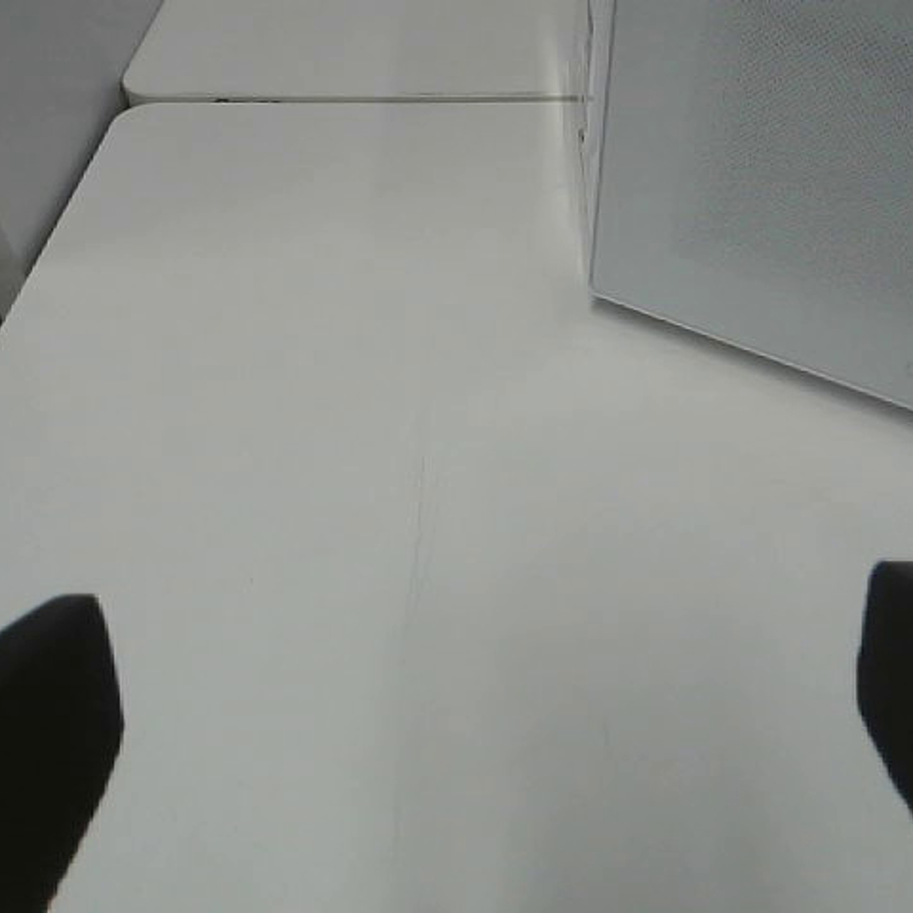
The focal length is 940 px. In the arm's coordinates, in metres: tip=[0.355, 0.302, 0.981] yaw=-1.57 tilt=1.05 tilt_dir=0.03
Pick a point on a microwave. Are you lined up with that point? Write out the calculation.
Microwave: at (845, 189)
Where the gripper would land if lowered vertically: below the picture
Gap right in the picture ≈ 0.146 m
Gap up in the picture ≈ 0.275 m
Picture right, in the arm's axes = (cos(yaw), sin(yaw)) = (cos(-1.57), sin(-1.57)) = (0.001, -1.000)
Picture up, in the arm's axes = (-sin(yaw), cos(yaw)) = (1.000, 0.001)
Move = gap right × picture right + gap up × picture up = 0.146 × (0.001, -1.000) + 0.275 × (1.000, 0.001) = (0.275, -0.146) m
Goal = tip + move = (0.355, 0.302) + (0.275, -0.146) = (0.630, 0.156) m
Length of the move = √(0.275² + (-0.146)²) = 0.311 m
Lined up (within 0.02 m)? 0.311 ≥ 0.02, so no
